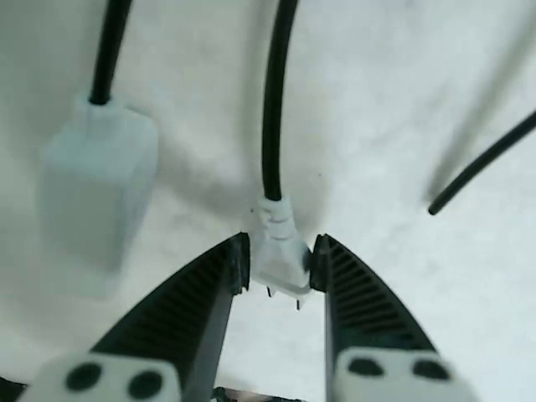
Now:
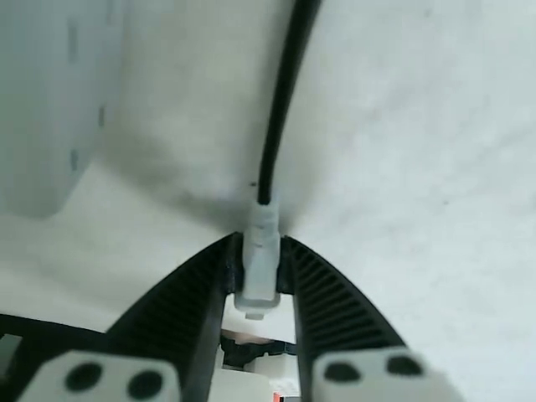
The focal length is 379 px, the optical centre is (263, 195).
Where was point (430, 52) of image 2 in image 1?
[331, 187]
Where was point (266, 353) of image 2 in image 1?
out of view
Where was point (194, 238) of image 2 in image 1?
hidden
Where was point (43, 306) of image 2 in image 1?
hidden
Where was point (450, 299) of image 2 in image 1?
hidden
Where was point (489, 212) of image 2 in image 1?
[405, 277]
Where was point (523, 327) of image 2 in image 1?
[475, 369]
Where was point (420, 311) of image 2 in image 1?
hidden
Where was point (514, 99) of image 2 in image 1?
[390, 208]
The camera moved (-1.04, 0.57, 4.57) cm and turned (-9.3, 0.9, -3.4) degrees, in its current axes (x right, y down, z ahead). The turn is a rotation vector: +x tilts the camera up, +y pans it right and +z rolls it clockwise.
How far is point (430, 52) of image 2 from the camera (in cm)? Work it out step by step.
In image 1: (331, 187)
Lens distortion: small
Corrected for the turn = (331, 187) rotated by (9.3, -0.9, 3.4) degrees = (328, 129)
Disparity in x = 328 - 430 = -102 px
Pixels from centre = 328 - 263 = 65 px
Depth = (focal length × move right - pixels from centre × move ahead) / disparity = (379 × (-1.04) - 65 × 4.57) / (-102) = (-394.16 - 297.05) / (-102) = -691.21 / (-102) = 6.8 cm
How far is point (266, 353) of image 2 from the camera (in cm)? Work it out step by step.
In image 1: out of view, so can't triangulate
Estimated depth ≈ 24.0 cm
